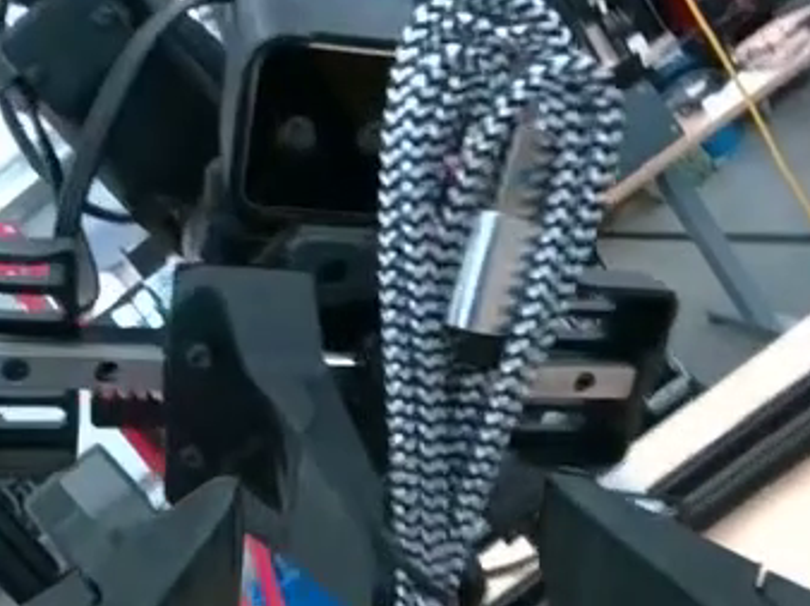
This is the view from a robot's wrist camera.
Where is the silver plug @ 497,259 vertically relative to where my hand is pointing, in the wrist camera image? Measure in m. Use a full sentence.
Relative to where the jaws point in the wrist view, the silver plug @ 497,259 is 0.033 m up.
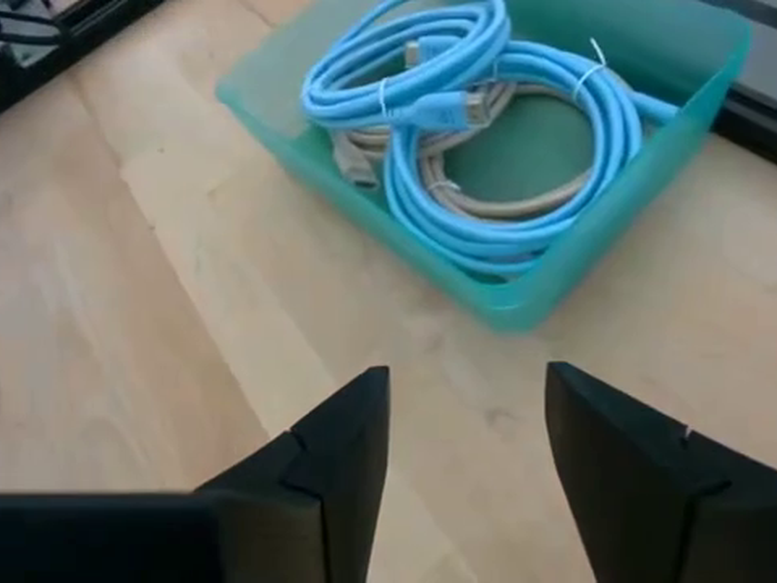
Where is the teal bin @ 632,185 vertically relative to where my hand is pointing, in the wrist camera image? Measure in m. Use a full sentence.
Relative to where the jaws point in the wrist view, the teal bin @ 632,185 is 0.019 m up.
